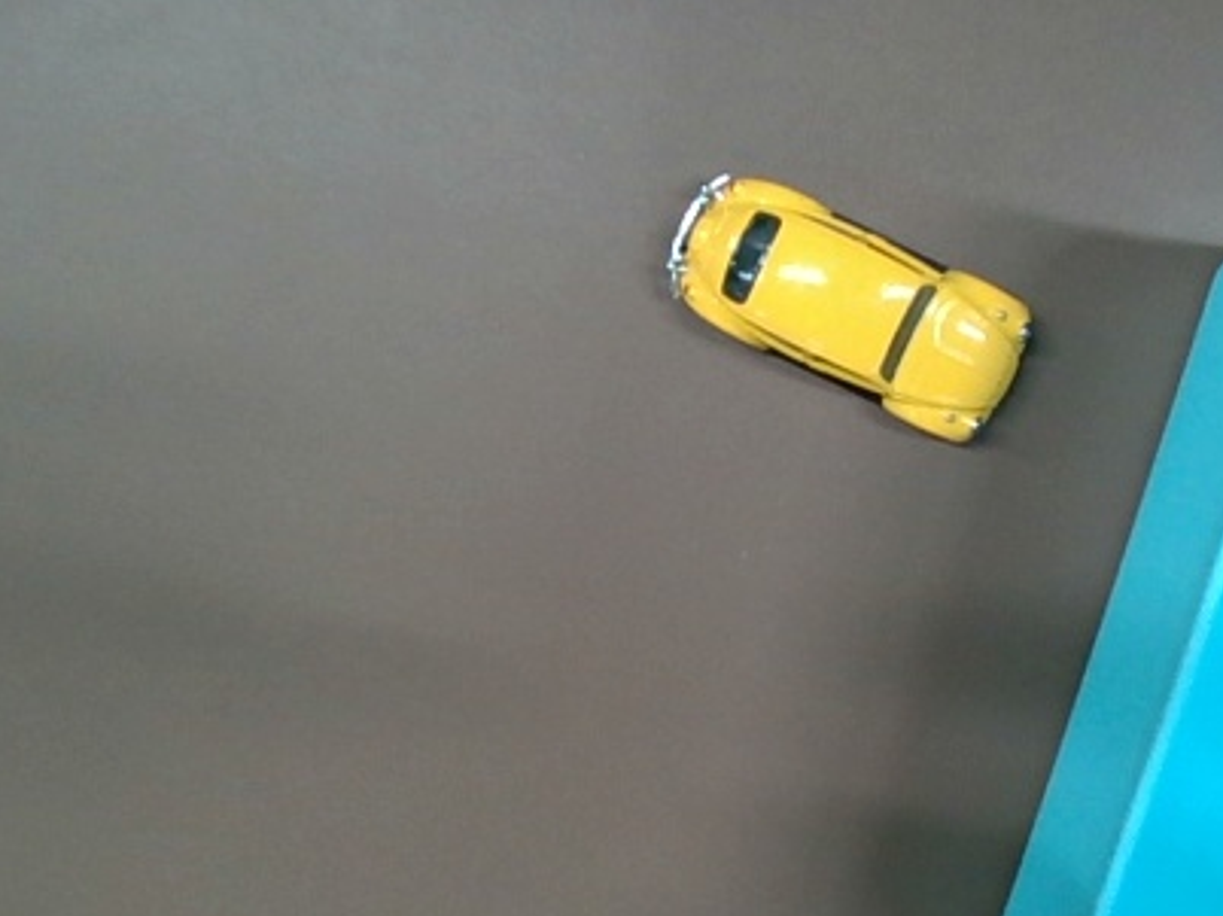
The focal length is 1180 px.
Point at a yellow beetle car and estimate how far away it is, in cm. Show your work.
Position in the image: (792, 278)
Edge pixels: (681, 220), (1008, 383)
Apparent span = √((1008 − 681)² + (383 − 220)²) = 365 px
Actual span ≈ 11.1 cm
Distance from the camera = focal length × actual span / apparent span = 1180 × 11.1 / 365 = 35.9 cm
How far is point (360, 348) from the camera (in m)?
0.37
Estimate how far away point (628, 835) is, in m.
0.41
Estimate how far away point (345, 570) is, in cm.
39.0
